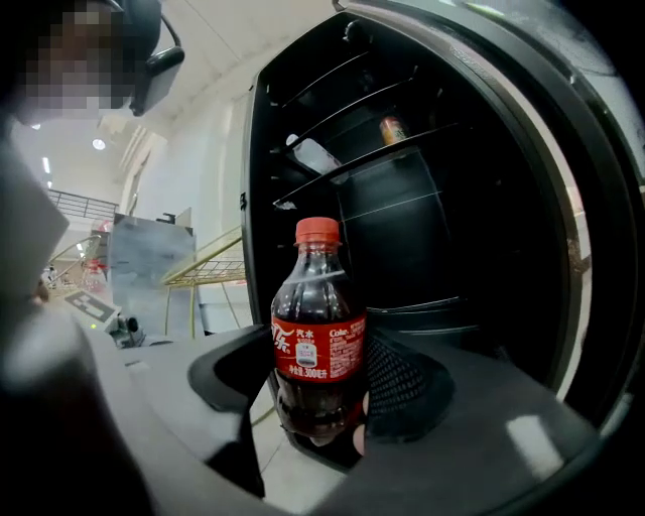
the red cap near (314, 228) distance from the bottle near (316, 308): 5 cm
